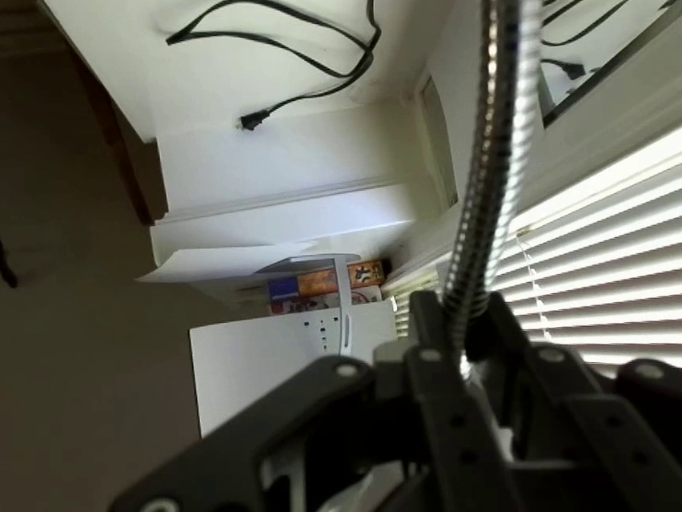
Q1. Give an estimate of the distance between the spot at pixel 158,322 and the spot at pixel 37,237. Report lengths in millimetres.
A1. About 410 mm apart.

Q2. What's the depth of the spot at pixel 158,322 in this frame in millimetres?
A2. The spot at pixel 158,322 sits about 1696 mm away.

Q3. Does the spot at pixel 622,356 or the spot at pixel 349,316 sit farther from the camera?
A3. The spot at pixel 349,316 is deeper.

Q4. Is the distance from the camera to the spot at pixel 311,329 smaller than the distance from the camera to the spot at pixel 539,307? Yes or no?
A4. no

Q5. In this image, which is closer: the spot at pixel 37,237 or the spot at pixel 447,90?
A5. That's the spot at pixel 447,90.

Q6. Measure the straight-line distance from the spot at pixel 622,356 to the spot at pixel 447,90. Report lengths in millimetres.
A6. The distance is about 420 mm.

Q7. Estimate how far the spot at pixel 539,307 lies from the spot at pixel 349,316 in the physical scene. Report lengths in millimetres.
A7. I get 487 mm.

